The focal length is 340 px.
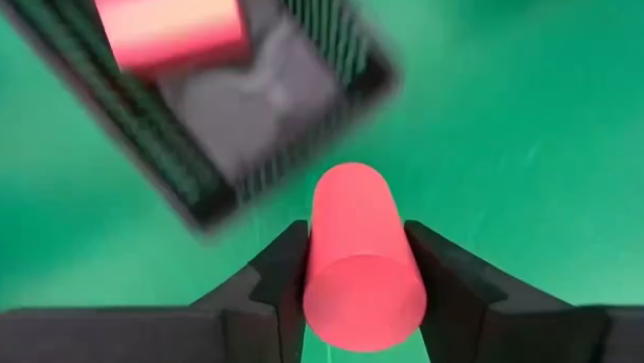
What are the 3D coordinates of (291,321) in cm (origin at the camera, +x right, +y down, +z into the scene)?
(-0.7, 3.1, 7.6)

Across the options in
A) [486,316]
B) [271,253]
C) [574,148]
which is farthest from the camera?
[574,148]

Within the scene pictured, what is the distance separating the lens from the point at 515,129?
220mm

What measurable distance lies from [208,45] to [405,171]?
13.8cm

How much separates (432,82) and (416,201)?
3.06 inches

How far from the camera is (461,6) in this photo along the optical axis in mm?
205

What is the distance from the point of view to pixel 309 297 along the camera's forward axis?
7.8 centimetres

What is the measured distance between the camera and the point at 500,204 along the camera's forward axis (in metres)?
0.23

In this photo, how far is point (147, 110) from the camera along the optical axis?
18.2cm

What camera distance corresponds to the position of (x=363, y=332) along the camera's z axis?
8.3 centimetres

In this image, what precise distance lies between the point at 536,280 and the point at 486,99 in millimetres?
135

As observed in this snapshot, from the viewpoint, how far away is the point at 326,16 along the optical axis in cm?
18.0

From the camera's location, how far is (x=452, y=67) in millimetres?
212

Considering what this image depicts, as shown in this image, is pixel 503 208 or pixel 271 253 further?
pixel 503 208

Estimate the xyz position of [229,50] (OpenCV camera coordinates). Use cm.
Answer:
(-5.1, -7.2, 18.6)

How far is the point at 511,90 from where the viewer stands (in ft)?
0.71

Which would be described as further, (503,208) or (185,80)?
(503,208)

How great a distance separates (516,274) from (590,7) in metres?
0.18

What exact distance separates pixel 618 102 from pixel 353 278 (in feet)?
0.81

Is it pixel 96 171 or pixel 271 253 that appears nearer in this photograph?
pixel 271 253

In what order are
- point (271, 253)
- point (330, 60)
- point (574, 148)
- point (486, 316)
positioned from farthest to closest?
point (574, 148) > point (330, 60) > point (271, 253) > point (486, 316)

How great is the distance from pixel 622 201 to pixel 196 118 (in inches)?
11.33

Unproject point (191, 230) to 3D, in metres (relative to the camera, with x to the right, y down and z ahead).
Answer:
(-0.086, 0.032, 0.223)
